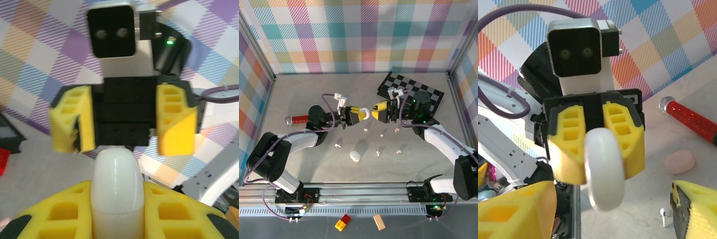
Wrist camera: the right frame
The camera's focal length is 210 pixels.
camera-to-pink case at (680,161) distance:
41.3 cm
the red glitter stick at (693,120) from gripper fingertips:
41.4 cm
